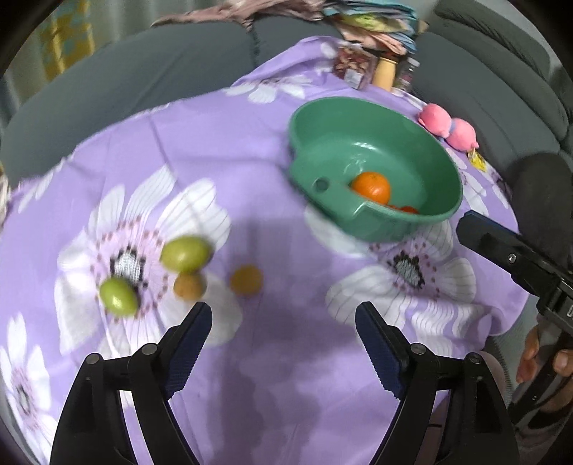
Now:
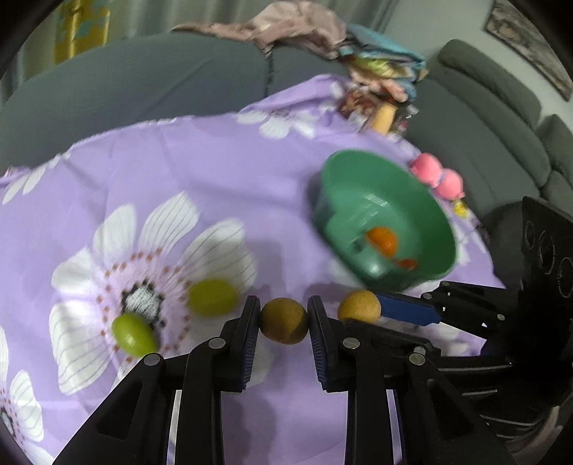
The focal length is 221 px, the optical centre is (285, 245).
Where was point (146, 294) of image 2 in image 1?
[130, 259]
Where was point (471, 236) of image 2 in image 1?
[491, 190]
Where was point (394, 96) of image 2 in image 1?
[392, 50]
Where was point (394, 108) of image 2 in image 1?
[394, 62]
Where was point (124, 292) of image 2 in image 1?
[112, 259]
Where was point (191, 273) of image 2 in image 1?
[168, 234]
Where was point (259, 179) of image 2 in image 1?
[242, 142]
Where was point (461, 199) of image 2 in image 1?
[476, 151]
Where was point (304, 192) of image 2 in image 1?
[286, 148]
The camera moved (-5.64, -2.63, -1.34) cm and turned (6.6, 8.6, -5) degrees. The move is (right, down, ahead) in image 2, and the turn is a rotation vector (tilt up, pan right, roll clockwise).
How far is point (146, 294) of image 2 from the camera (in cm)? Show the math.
Same point in image 1: (130, 259)
Lens distortion: too large to triangulate
Estimated depth ≈ 16.8 cm
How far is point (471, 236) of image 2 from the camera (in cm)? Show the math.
Same point in image 1: (491, 190)
Lens distortion: too large to triangulate
Estimated depth ≈ 47.5 cm
